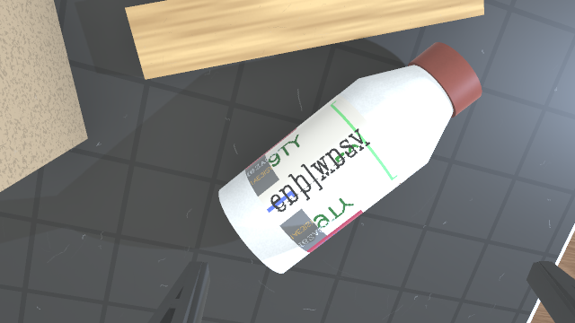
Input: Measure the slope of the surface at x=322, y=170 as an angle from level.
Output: 25°.
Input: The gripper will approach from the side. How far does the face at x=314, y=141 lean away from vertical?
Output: 36°.
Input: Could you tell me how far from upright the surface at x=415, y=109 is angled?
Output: 61°.
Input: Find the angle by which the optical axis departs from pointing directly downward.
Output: 17°.
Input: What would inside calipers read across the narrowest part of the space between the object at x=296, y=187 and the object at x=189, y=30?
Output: 1 centimetre.
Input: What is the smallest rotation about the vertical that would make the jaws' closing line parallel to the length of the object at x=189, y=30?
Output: 10°.
